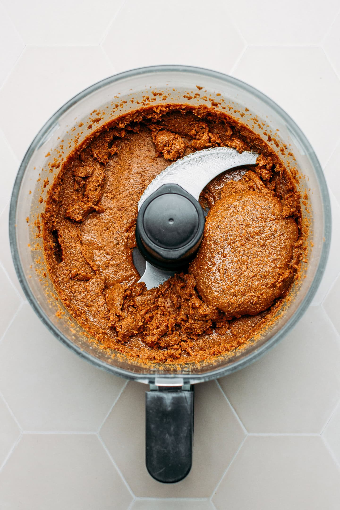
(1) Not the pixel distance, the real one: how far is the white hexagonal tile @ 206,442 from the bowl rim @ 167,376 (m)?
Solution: 0.092 meters
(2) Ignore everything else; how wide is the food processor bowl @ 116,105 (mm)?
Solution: 200 millimeters
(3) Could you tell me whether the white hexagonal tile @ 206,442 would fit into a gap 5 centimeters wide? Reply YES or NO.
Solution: NO
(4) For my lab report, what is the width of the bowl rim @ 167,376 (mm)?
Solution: 193 millimeters
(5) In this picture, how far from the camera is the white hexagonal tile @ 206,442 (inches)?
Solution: 13.6 inches
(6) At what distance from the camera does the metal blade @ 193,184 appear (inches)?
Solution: 12.4 inches
